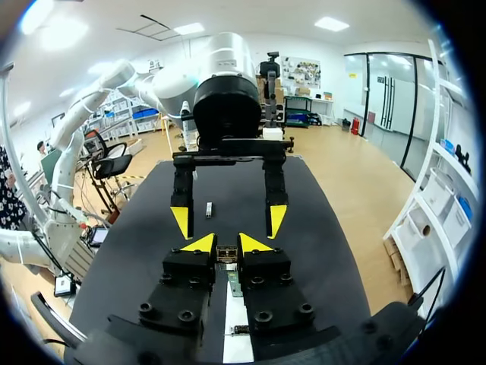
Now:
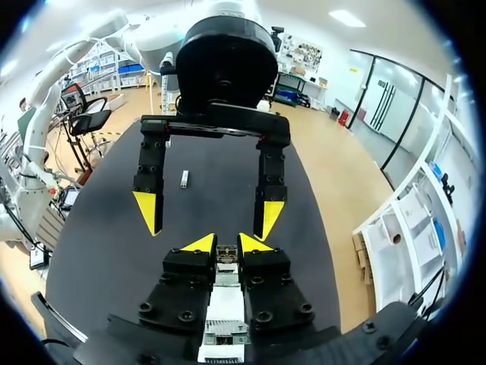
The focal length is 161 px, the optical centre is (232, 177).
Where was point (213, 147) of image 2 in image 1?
[232, 179]
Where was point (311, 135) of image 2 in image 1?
[328, 152]
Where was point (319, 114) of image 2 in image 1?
[331, 129]
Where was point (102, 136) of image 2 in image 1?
[126, 180]
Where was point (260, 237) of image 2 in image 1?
[270, 237]
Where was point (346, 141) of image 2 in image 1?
[362, 148]
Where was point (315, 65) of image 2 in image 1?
[317, 81]
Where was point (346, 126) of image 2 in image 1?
[359, 134]
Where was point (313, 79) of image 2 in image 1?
[318, 95]
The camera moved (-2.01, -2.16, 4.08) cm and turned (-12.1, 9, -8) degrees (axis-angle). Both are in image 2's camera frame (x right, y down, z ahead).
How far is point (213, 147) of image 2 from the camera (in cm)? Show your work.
Same point in image 1: (232, 179)
Lens distortion: small
Without the rotation = (232, 179) rotated by (12.1, -9, 8) degrees = (208, 143)
Parallax in x = 208 - 213 = -5 px, too small to triangulate
Depth by eye ≈ 51.1 cm
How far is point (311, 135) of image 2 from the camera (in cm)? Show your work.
Same point in image 1: (328, 152)
Lens distortion: too large to triangulate
Depth by eye ≈ 232.5 cm
